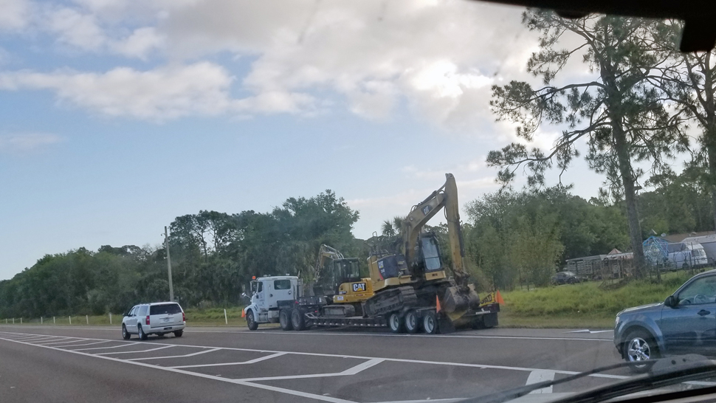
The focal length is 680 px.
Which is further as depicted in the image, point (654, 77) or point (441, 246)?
point (441, 246)

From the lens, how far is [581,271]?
30750 millimetres

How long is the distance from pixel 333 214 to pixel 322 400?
39366 millimetres

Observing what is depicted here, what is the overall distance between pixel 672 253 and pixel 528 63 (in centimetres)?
1133

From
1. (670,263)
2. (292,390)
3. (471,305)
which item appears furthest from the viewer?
(670,263)

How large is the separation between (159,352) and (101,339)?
12.9 meters

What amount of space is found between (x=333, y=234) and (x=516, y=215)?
1912 cm

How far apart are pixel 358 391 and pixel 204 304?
5120 centimetres

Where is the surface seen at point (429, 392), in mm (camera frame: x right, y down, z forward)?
(1028, 2726, 9773)

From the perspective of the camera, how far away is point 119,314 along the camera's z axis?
220 ft

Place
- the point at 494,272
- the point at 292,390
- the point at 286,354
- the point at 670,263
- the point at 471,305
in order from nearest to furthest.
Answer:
the point at 292,390 < the point at 286,354 < the point at 471,305 < the point at 670,263 < the point at 494,272

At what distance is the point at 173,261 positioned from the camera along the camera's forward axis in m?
67.4

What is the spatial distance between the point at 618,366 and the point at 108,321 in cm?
6193

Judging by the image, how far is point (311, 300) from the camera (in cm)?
2845

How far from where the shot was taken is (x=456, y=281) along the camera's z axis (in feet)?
72.2

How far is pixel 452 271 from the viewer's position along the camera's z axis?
2273 cm

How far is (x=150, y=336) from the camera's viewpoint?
31.5m

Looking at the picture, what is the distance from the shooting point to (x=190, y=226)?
70.6 meters

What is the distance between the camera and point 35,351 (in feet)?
84.7

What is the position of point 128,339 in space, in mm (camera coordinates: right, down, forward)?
(-9878, 5946, 29391)

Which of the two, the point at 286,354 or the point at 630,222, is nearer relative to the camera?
the point at 286,354

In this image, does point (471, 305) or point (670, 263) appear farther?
point (670, 263)

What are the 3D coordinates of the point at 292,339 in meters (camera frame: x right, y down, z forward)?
(-2.19, 4.62, 22.97)
